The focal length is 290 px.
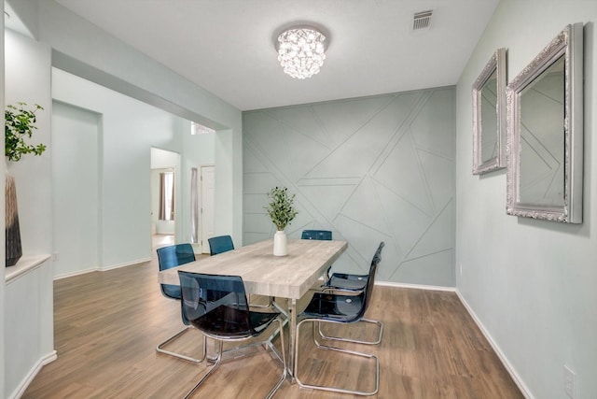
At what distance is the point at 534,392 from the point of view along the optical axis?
5.72ft

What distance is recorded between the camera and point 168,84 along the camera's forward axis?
3469 mm

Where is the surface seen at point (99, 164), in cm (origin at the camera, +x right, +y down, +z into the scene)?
(-350, -61, 507)

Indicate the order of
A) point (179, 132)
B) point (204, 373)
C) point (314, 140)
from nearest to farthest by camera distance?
point (204, 373) → point (314, 140) → point (179, 132)

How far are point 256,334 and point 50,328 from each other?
5.53 feet

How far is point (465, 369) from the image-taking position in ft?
6.99

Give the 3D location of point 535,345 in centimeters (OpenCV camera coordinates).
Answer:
(143, 88, 174)

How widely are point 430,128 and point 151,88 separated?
142 inches

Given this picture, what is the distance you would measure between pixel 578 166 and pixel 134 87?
365 centimetres

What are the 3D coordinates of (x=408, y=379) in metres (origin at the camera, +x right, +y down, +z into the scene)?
(0.76, 1.25, 2.01)

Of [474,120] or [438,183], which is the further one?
[438,183]

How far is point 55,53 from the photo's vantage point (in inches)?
93.1

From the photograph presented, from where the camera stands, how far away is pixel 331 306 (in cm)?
225

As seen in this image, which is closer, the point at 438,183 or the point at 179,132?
the point at 438,183

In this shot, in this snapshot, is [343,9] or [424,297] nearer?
[343,9]

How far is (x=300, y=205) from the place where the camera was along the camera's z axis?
188 inches

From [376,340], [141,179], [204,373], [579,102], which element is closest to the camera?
[579,102]

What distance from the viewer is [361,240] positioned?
173 inches

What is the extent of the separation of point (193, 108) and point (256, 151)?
4.60ft

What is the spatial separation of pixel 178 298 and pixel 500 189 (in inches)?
110

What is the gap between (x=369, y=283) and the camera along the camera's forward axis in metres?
2.05

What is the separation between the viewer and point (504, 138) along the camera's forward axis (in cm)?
219

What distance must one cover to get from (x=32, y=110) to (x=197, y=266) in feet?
5.51
